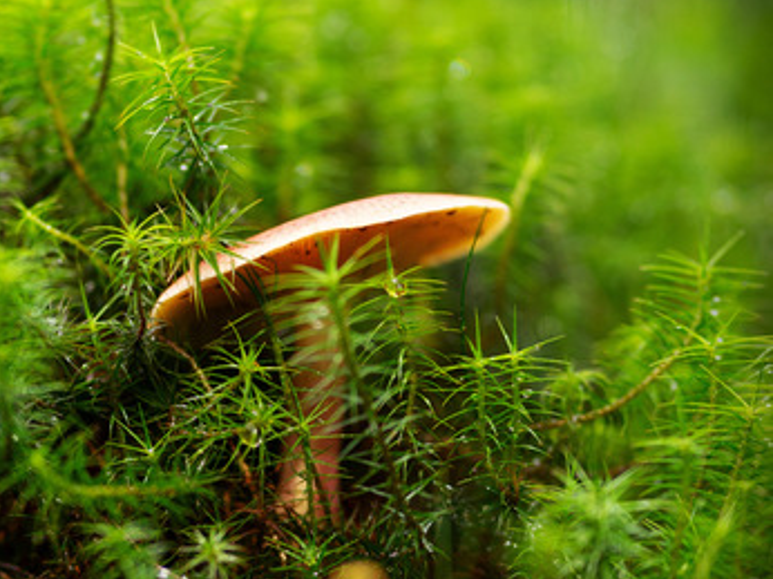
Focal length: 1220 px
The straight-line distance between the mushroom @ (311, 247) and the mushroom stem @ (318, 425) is 1.3 inches.
